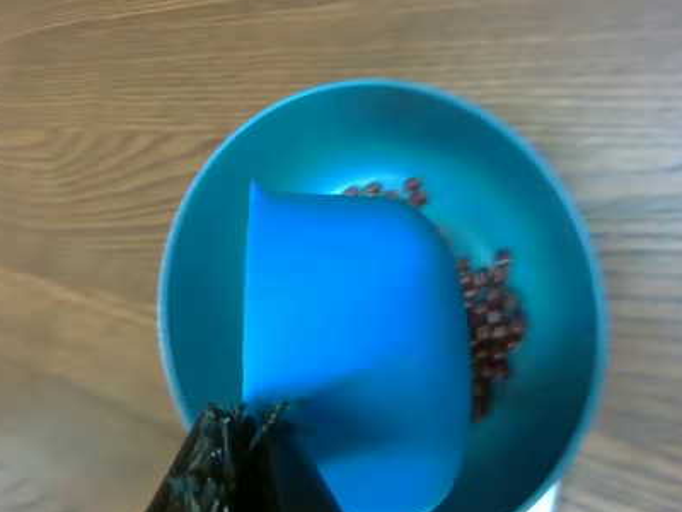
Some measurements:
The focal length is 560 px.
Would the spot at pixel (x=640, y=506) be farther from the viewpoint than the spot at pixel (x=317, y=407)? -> Yes.
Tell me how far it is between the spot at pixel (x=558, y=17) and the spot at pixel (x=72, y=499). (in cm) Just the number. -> 43.3
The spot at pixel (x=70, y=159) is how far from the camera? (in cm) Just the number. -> 40.5
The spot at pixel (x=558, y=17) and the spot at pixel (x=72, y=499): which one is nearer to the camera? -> spot at pixel (x=558, y=17)
